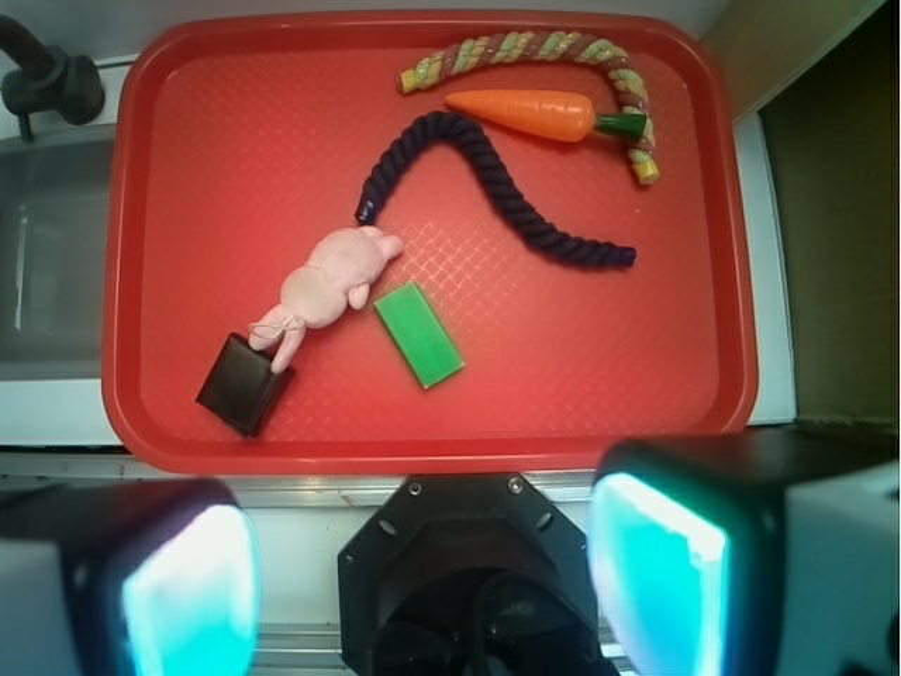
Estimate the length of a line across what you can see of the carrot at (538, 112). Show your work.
Actual size ≈ 12.4 cm
Opposite edges: (445, 101), (643, 126)
Apparent size = √((643 - 445)² + (126 - 101)²) = 200 px
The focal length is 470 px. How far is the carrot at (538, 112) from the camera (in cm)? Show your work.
Distance from the camera = focal length · actual size / apparent size = 470 · 12.4 / 200 = 29.1 cm
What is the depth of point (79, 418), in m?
0.284
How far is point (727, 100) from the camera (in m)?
0.293
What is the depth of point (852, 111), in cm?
24.0
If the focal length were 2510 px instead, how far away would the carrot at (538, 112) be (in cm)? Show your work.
Distance from the camera = focal length · actual size / apparent size = 2510 · 12.4 / 200 = 155.6 cm
